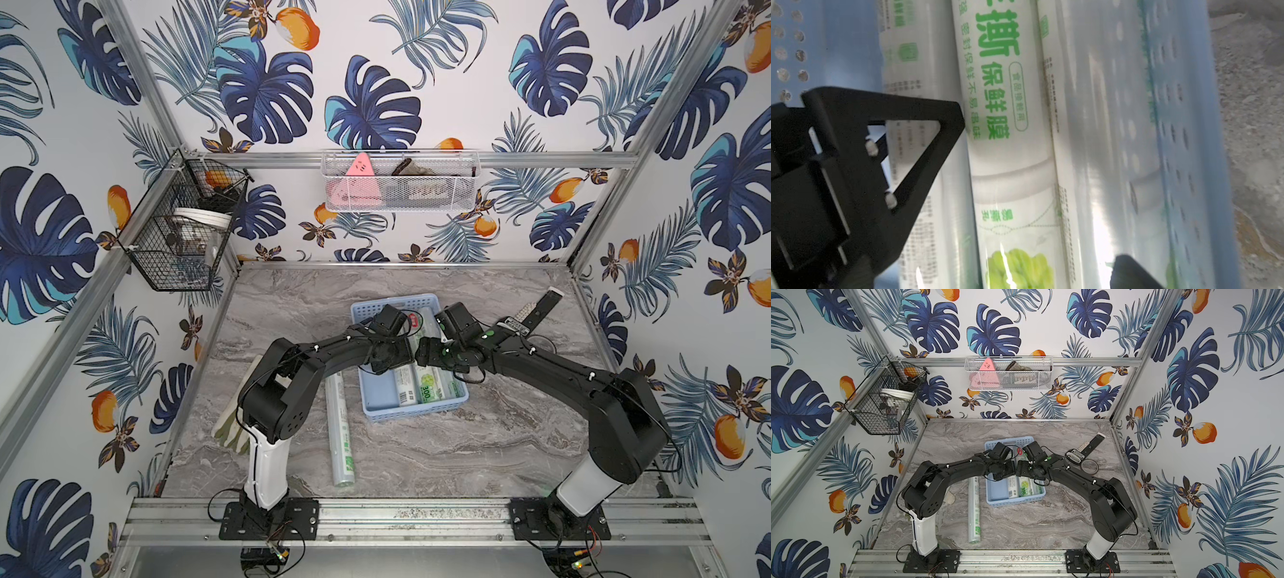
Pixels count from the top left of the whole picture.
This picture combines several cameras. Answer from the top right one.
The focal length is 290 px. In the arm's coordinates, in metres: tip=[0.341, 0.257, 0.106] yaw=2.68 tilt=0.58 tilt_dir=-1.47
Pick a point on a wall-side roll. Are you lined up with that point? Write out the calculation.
Wall-side roll: pixel (1087, 78)
Where the gripper would land: (1033, 221)
Error right in the picture ≈ 0.026 m
Error up in the picture ≈ 0.065 m
Picture right, in the arm's axes = (cos(yaw), sin(yaw)) = (cos(2.68), sin(2.68)) = (-0.895, 0.445)
Picture up, in the arm's axes = (-sin(yaw), cos(yaw)) = (-0.445, -0.895)
Move = error right × picture right + error up × picture up = 0.026 × (-0.895, 0.445) + 0.065 × (-0.445, -0.895) = (-0.052, -0.047) m
Target = tip + move = (0.341, 0.257) + (-0.052, -0.047) = (0.289, 0.210) m
Length of the move = √((-0.052)² + (-0.047)²) = 0.070 m
Lined up (within 0.02 m)? 0.070 ≥ 0.02, so no
